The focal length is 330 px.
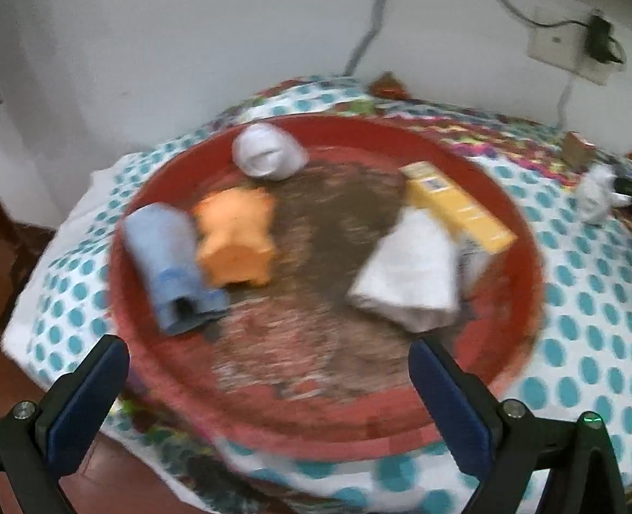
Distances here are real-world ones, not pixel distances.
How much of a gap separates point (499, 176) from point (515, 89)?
0.226 m

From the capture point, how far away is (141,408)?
220mm

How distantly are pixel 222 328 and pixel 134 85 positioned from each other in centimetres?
58.1

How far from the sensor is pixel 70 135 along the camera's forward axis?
2.098 ft

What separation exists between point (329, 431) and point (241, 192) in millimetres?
175

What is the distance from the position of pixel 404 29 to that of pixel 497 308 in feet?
1.353

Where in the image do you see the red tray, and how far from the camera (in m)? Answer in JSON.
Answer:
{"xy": [525, 306], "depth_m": 0.197}

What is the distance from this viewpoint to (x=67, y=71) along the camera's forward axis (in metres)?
0.501

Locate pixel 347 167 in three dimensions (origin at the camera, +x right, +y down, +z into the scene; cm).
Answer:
(3.4, -9.2, 33.8)

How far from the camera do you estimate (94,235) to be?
469mm

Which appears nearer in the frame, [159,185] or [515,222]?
[515,222]

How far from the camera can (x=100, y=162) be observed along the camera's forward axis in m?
0.695

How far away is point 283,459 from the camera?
16.0cm

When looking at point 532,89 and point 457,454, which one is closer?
point 457,454

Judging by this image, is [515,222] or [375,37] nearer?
[515,222]

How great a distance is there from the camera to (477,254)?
206mm

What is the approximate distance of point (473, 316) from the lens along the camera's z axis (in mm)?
222

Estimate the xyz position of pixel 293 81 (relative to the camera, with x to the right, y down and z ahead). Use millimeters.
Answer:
(-26, -255, 440)
